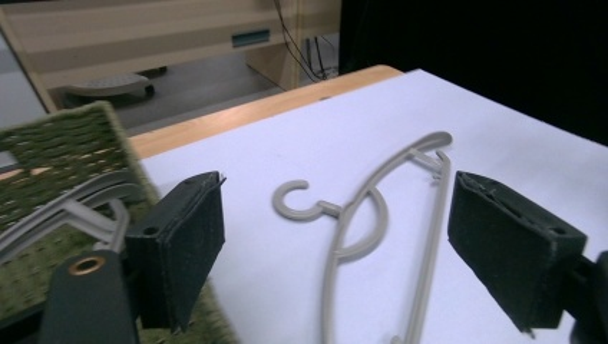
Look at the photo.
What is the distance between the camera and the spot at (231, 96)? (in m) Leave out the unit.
1.81
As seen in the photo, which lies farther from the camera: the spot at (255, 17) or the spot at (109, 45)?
spot at (255, 17)
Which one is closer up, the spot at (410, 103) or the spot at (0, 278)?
spot at (0, 278)
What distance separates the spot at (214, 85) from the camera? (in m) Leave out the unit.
1.91
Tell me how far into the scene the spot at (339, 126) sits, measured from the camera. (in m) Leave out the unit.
0.50
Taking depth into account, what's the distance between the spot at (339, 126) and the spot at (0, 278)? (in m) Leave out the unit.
0.43
